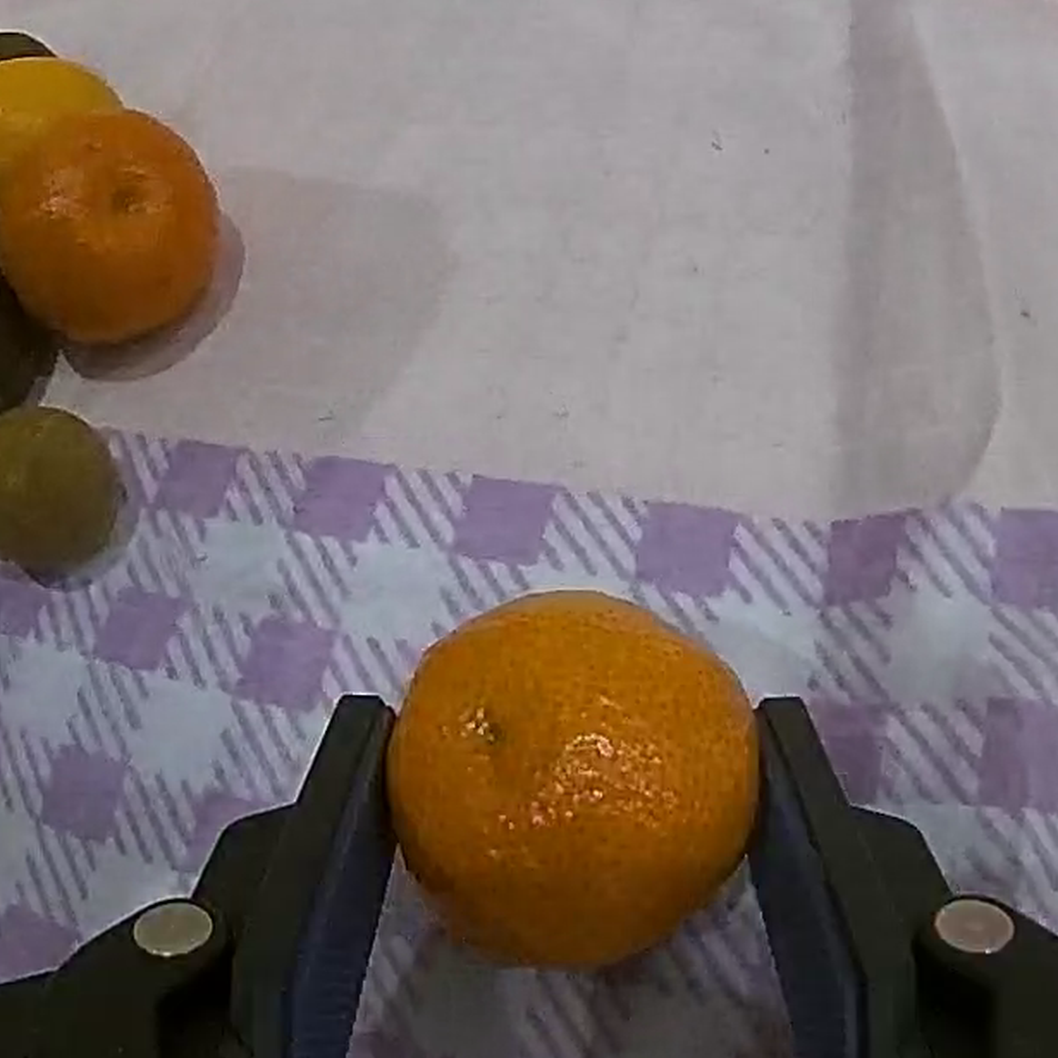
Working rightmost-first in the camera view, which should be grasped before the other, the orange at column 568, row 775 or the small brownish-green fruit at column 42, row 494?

the orange

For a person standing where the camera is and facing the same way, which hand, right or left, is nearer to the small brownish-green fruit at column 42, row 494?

left

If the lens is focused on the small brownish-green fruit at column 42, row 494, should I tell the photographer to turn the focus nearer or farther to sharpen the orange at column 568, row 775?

nearer

